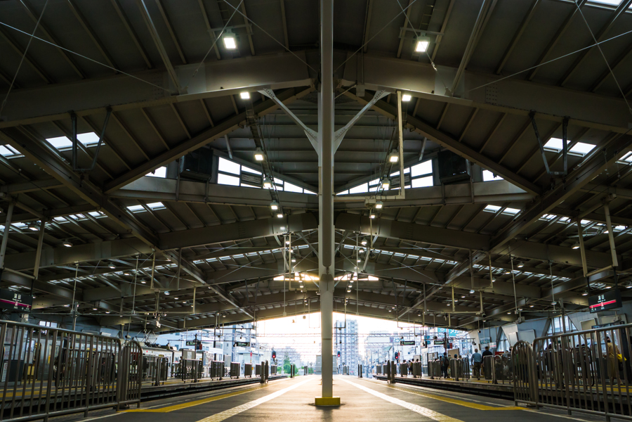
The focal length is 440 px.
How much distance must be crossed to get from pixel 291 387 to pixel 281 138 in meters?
12.2

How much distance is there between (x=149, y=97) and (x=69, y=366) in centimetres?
616

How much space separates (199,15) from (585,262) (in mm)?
15221

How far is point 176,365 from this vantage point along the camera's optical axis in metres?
30.0

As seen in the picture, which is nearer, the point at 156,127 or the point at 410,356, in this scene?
the point at 156,127

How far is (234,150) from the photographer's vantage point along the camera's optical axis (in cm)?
1833

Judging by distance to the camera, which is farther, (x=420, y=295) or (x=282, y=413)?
(x=420, y=295)

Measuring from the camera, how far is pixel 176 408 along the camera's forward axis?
955 cm

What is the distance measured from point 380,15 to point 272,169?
989 centimetres

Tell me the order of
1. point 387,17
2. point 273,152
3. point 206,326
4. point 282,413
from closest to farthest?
1. point 282,413
2. point 387,17
3. point 273,152
4. point 206,326

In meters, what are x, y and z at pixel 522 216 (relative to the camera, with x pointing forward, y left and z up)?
(16.48, -7.87, -0.20)

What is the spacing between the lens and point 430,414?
804cm

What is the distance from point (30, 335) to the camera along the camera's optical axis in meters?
6.53

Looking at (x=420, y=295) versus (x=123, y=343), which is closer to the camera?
(x=123, y=343)

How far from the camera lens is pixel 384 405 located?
10237 millimetres

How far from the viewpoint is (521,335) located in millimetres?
40622

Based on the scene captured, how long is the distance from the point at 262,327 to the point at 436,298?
125 ft

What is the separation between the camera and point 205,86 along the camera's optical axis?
1073 cm

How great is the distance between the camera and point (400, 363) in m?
52.0

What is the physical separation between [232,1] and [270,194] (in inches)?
327

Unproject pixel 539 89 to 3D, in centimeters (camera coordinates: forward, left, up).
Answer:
(1075, -556, 301)

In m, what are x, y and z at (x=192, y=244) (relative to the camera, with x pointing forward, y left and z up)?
(20.19, 5.63, -1.52)

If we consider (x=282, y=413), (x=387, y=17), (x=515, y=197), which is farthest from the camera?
(x=515, y=197)
